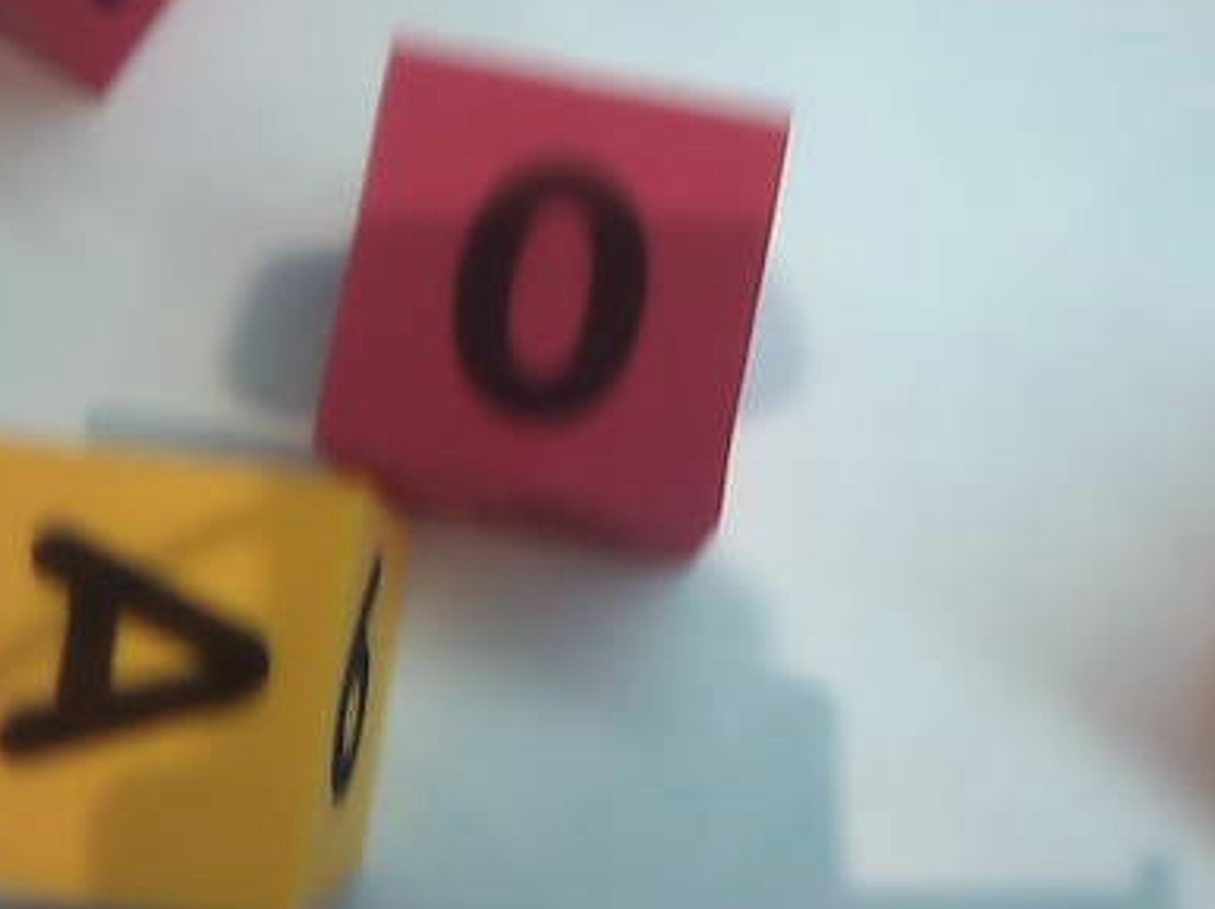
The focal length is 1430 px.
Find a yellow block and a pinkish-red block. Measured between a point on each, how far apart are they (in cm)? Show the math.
Yellow block: pixel (196, 781), depth ≈ 16.5 cm
Pinkish-red block: pixel (558, 240), depth ≈ 17.4 cm
Offset in the image plane ≈ 7.6 cm
Depth offset = 17.4 - 16.5 = 0.9 cm
Straight-line distance = sqrt(offset in the image plane^2 + depth offset^2) = sqrt(7.6^2 + 0.9^2) = 7.7 cm
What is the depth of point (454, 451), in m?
0.170
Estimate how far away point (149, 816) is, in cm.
16.5
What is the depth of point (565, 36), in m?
0.231
